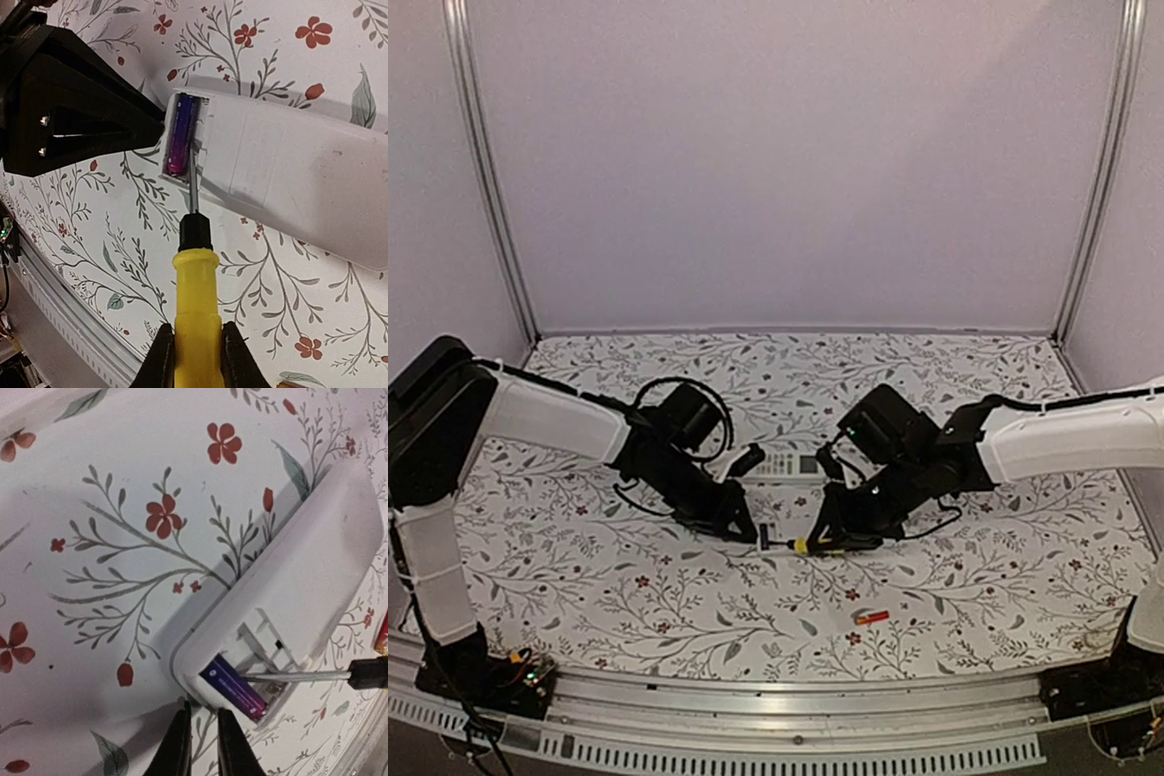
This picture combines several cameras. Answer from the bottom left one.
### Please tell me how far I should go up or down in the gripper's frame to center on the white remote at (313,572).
45 millimeters up

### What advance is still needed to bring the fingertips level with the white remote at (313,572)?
about 30 millimeters

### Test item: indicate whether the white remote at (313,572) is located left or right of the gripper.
right

